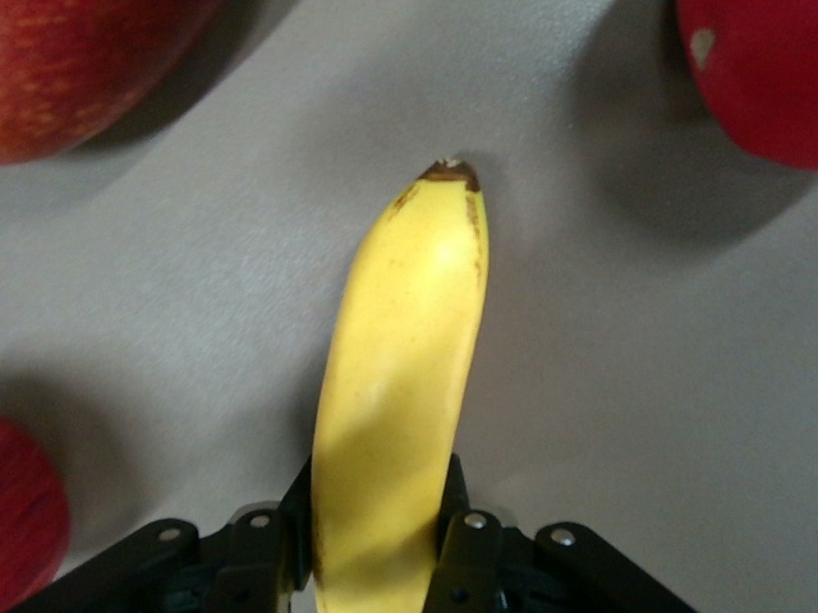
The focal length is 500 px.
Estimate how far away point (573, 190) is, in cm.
14.3
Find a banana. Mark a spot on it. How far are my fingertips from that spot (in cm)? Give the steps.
Where the fingertips would meet: at (381, 499), depth ≈ 16.4 cm
Banana: at (410, 313), depth ≈ 11.5 cm
Ahead = object depth − fingertip depth = 11.5 − 16.4 = -4.9 cm
Right of the fingertips ≈ 1.0 cm
Down from the fingertips ≈ -6.2 cm
Total distance = √(ahead² + right² + down²) = √((-4.9)² + 1.0² + (-6.2)²) = 8.0 cm
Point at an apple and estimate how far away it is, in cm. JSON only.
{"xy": [81, 60], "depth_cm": 10.2}
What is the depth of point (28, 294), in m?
0.151
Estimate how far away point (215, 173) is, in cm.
14.3
